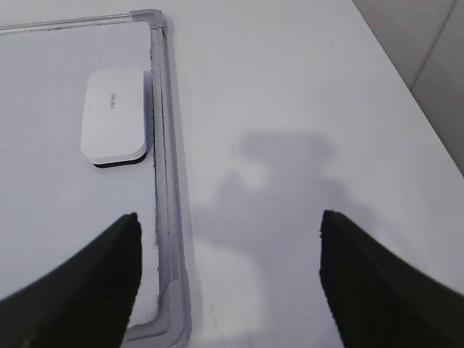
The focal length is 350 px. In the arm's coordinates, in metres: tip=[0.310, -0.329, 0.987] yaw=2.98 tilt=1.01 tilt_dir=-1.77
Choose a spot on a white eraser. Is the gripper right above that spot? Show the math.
White eraser: pixel (113, 141)
Spot straight below the gripper: (211, 329)
Gap right in the picture ≈ -0.101 m
Gap up in the picture ≈ 0.170 m
Picture right, in the arm's axes = (cos(yaw), sin(yaw)) = (cos(2.98), sin(2.98)) = (-0.987, 0.161)
Picture up, in the arm's axes = (-sin(yaw), cos(yaw)) = (-0.161, -0.987)
Move = gap right × picture right + gap up × picture up = -0.101 × (-0.987, 0.161) + 0.170 × (-0.161, -0.987) = (0.072, -0.184) m
Target = tip + move = (0.310, -0.329) + (0.072, -0.184) = (0.382, -0.513) m
Length of the move = √(0.072² + (-0.184)²) = 0.198 m
Lined up (within 0.02 m)? 0.198 ≥ 0.02, so no
